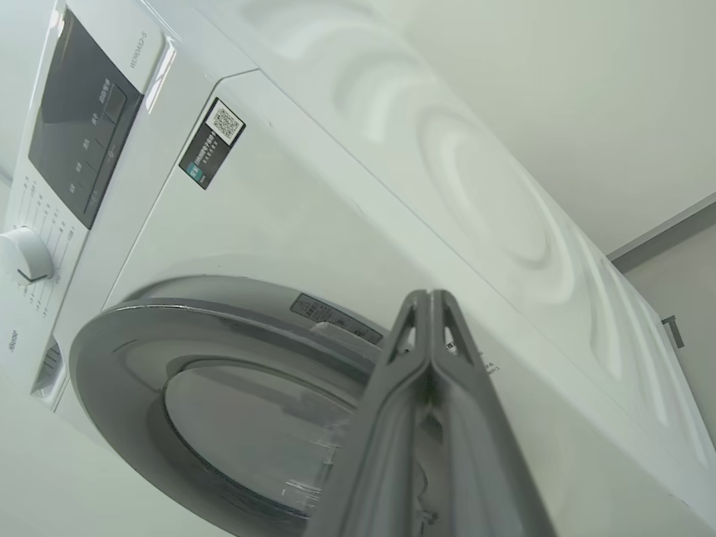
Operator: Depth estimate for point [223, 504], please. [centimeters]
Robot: Estimated at 56.9 centimeters.
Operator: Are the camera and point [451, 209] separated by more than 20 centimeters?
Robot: yes
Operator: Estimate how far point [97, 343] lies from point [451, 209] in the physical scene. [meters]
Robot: They're about 0.344 meters apart.
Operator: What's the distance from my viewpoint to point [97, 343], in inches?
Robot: It's about 15.6 inches away.
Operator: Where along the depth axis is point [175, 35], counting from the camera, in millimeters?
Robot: Estimated at 273 millimeters.
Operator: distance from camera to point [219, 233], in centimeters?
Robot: Maybe 33.4 centimeters.
